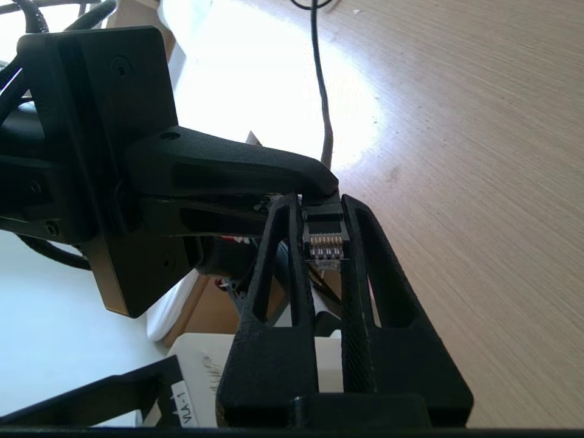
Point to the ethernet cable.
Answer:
(326, 243)

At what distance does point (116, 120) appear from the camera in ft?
0.477

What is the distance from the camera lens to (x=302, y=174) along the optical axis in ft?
0.434

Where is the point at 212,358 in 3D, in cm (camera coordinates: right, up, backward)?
(-7.0, -12.1, -33.8)

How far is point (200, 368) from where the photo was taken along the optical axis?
1.081 ft

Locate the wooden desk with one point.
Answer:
(504, 182)

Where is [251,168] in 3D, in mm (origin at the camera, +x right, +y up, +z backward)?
(-14, 17, -135)

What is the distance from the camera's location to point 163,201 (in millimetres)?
148

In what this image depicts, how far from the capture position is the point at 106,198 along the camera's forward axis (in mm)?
148

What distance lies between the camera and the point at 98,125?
14.2 centimetres

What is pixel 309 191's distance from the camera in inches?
5.26

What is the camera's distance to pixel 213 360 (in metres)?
0.337
